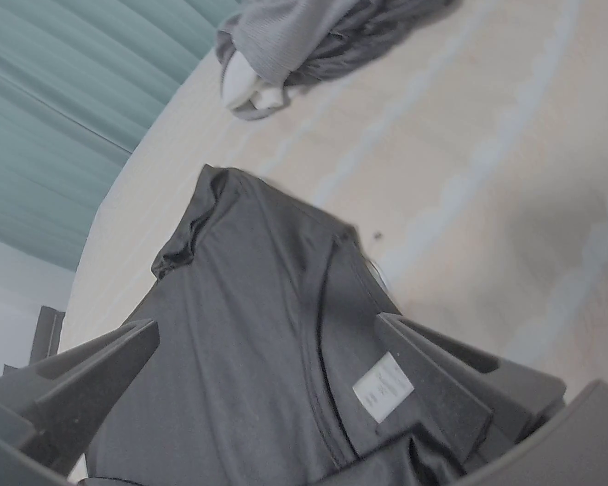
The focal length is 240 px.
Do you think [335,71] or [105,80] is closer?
[335,71]

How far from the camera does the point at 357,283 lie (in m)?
0.143

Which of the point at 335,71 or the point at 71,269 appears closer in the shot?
the point at 335,71

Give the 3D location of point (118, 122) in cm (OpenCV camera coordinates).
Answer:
(-115.2, -73.3, 107.7)

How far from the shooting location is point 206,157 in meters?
0.335

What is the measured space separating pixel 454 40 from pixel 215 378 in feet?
1.116

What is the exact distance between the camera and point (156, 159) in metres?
0.576

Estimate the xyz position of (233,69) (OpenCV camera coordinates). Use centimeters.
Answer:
(-7.9, -20.8, 23.2)

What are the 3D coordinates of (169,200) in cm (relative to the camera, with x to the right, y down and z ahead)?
(-23.7, -7.0, 37.5)

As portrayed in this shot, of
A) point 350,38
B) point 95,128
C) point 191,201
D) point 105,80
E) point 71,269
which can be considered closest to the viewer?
point 350,38

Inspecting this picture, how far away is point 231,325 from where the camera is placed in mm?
186

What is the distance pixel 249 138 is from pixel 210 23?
1325 millimetres

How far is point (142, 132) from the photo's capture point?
119.9cm

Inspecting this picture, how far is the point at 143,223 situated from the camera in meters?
0.433

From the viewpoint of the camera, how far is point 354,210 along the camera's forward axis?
0.161m

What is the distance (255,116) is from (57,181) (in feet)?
6.348

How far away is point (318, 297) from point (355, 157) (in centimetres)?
10.5

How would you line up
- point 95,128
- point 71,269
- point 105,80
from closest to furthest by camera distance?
point 105,80 < point 95,128 < point 71,269

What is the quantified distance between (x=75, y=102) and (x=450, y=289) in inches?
71.09

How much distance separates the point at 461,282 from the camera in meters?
0.113

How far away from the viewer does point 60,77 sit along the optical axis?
2.278 ft

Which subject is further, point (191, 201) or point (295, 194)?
point (191, 201)
